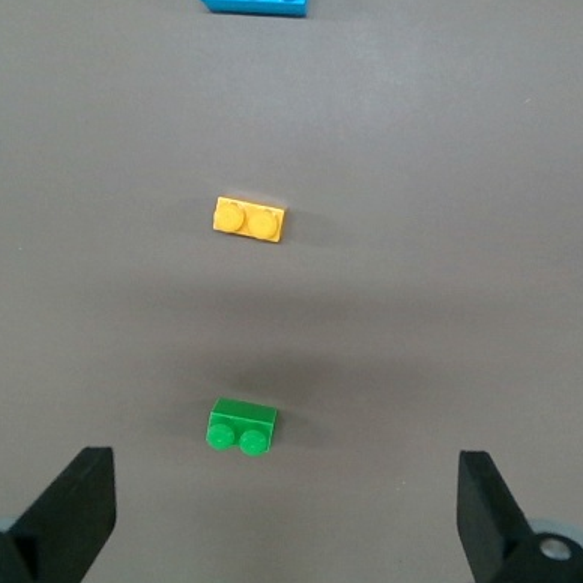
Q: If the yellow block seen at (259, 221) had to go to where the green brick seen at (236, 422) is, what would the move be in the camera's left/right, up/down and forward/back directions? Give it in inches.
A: left: 1.0 / down: 7.7 / forward: 1.3
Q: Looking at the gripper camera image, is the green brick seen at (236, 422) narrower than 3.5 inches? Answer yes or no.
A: Yes
